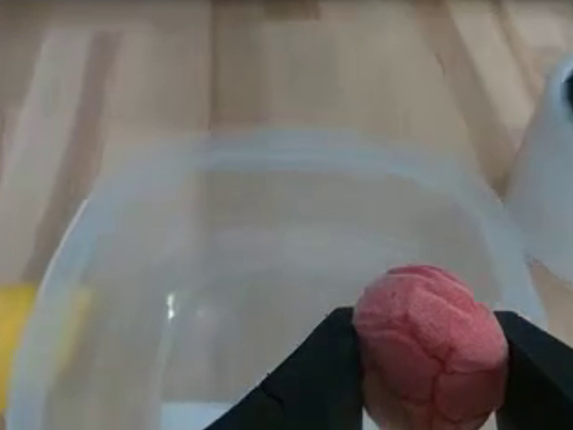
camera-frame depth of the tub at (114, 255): 0.24 m
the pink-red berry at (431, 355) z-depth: 0.08 m
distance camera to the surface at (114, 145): 0.32 m
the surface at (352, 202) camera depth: 0.26 m
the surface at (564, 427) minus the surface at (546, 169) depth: -0.18 m
